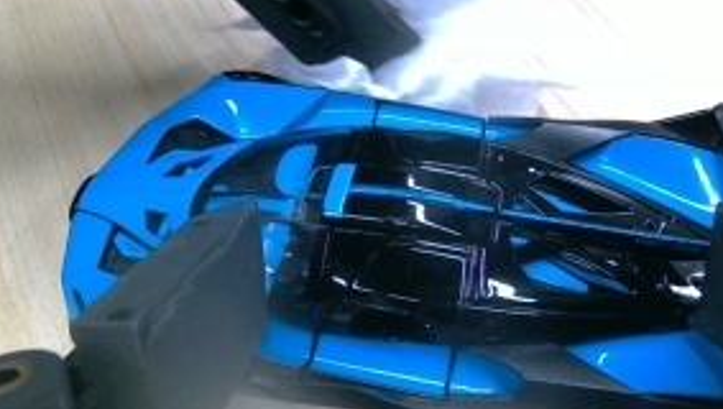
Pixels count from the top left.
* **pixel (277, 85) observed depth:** 4.6 in
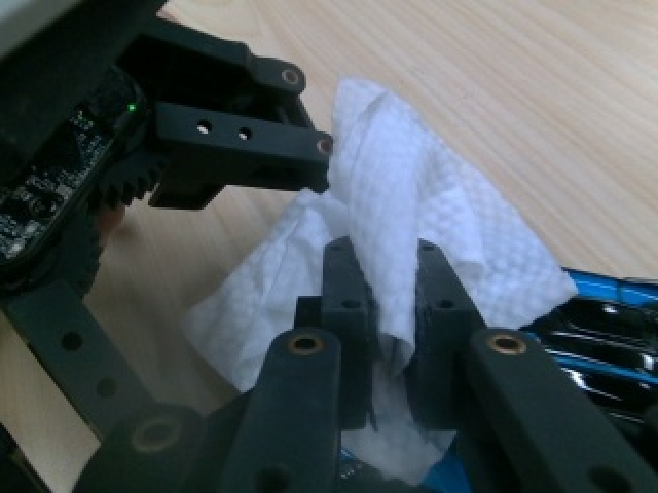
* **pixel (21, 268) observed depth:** 3.1 in
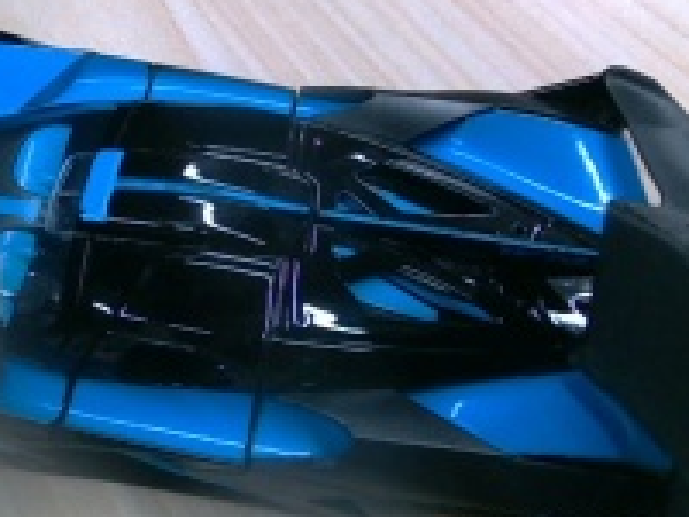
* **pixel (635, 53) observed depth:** 6.8 in
